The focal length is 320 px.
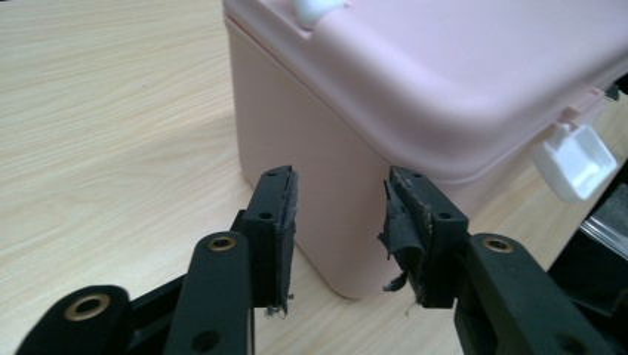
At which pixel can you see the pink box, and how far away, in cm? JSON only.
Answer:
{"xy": [445, 89], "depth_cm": 10.2}

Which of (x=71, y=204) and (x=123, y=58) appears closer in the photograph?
(x=71, y=204)

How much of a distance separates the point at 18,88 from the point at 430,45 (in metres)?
0.361

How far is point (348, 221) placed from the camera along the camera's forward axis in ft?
0.517

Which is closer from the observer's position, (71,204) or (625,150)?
(71,204)

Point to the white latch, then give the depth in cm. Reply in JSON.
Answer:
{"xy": [576, 159], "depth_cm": 16.1}

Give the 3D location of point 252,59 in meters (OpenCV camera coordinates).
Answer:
(-0.032, -0.061, 0.165)

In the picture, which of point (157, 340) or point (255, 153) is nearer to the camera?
point (157, 340)

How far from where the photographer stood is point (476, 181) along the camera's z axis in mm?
117

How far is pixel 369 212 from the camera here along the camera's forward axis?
13.4 cm

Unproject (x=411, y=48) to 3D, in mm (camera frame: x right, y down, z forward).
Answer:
(34, -46, 113)

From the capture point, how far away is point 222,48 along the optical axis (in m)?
0.383

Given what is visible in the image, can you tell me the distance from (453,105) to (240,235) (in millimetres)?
76

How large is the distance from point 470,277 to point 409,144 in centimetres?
4.9

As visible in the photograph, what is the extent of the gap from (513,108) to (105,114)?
1.016ft

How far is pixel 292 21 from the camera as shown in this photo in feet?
0.422

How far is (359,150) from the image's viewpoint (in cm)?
12.1

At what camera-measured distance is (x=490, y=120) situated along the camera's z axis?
0.102 meters

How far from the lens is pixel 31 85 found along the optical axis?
0.977 ft
